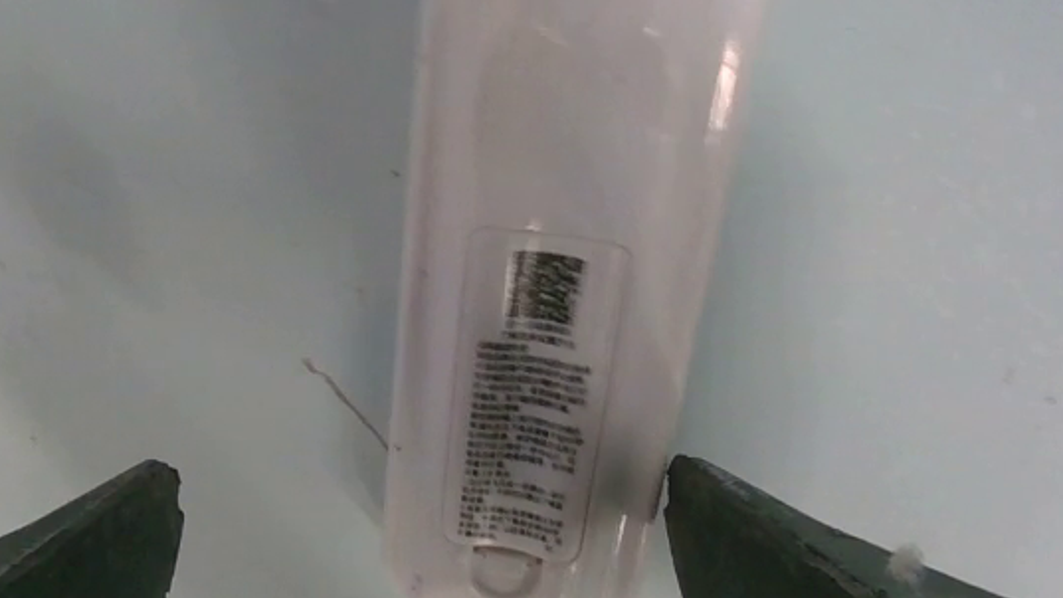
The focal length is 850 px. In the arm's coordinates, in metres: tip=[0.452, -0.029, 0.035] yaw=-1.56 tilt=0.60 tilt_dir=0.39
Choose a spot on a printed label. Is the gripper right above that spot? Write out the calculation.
Printed label: pixel (543, 286)
Going straight down, the gripper lands at: (430, 463)
Offset right in the picture ≈ 0.019 m
Offset up in the picture ≈ 0.035 m
Picture right, in the arm's axes = (cos(yaw), sin(yaw)) = (cos(-1.56), sin(-1.56)) = (0.011, -1.000)
Picture up, in the arm's axes = (-sin(yaw), cos(yaw)) = (1.000, 0.011)
Move = offset right * picture right + offset up * picture up = 0.019 * (0.011, -1.000) + 0.035 * (1.000, 0.011) = (0.035, -0.019) m
Target = tip + move = (0.452, -0.029) + (0.035, -0.019) = (0.487, -0.048) m
Length of the move = sqrt(0.035^2 + (-0.019)^2) = 0.040 m
Lined up (within 0.02 m)? 0.040 >= 0.02, so no
